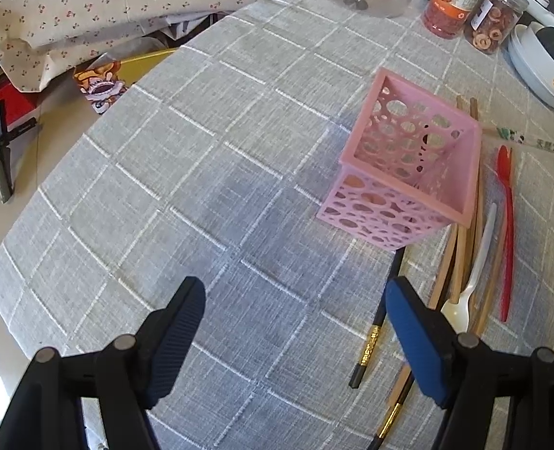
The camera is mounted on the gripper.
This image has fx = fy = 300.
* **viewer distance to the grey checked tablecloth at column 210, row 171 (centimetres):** 24
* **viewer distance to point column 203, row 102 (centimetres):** 25
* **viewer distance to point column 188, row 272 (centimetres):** 21
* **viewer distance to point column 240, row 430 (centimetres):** 18
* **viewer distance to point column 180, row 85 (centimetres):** 26
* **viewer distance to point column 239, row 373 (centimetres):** 20
